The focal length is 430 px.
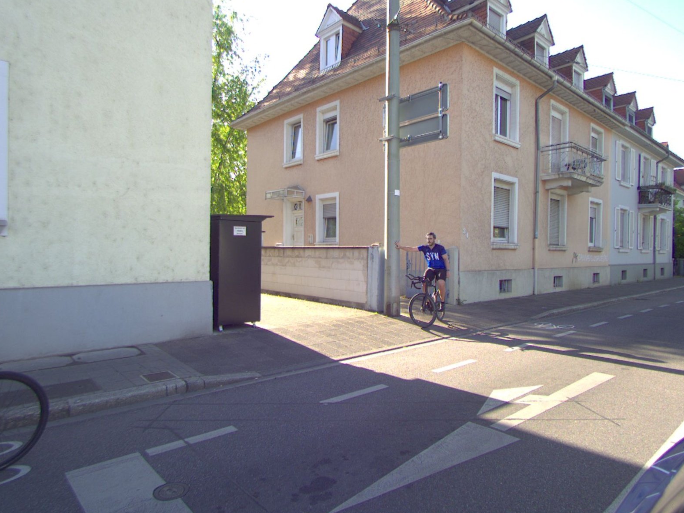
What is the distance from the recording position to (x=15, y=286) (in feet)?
17.3

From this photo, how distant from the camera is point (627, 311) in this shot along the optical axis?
11884mm

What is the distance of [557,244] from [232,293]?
13521mm

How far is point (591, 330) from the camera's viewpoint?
904 cm

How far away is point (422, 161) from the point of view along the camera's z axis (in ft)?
43.5

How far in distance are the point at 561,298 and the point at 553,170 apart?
4.57 metres

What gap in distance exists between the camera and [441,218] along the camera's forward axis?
12.8m

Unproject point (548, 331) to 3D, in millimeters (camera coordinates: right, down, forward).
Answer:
(4029, 1422, 8732)

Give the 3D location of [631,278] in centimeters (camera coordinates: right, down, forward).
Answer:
(1482, 108, 2306)

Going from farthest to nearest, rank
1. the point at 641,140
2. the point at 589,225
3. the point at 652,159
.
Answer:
the point at 652,159 > the point at 641,140 > the point at 589,225

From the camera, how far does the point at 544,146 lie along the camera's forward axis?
1579 centimetres

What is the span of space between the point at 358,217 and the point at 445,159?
12.3 ft

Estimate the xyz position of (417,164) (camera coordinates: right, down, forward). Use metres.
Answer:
(2.29, -2.73, 13.39)

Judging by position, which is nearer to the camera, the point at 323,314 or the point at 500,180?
the point at 323,314

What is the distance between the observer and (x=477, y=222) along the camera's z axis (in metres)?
12.9

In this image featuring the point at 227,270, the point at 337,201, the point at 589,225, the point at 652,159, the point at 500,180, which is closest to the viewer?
the point at 227,270

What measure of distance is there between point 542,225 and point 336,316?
10203mm

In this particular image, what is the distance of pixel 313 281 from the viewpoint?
38.3ft

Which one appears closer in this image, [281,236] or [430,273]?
[430,273]

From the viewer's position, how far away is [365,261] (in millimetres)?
10248

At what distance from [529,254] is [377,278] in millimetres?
7738

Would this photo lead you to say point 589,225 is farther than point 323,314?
Yes

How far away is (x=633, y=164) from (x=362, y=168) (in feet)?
54.2
